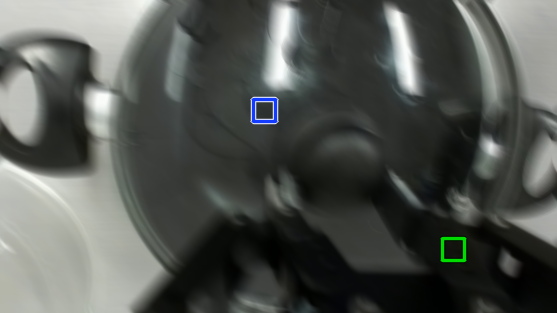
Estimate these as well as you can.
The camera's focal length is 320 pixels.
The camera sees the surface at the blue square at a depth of 19.2 cm.
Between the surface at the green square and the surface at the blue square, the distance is 12.7 cm.
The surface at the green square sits 9.7 cm from the camera.
